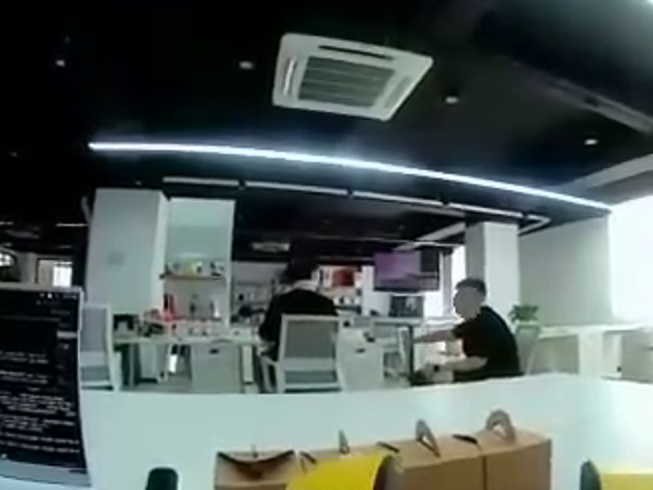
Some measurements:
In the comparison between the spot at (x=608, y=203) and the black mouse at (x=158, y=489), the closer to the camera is the black mouse at (x=158, y=489).
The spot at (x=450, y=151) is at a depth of 4.33 metres.
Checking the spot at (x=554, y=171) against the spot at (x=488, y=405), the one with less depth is the spot at (x=488, y=405).
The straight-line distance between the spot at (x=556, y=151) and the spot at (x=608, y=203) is 1.37 metres.
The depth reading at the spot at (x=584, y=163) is 4.15 metres.
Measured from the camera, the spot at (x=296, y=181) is 5.48 metres away.
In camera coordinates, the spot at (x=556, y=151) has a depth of 4.01 metres.
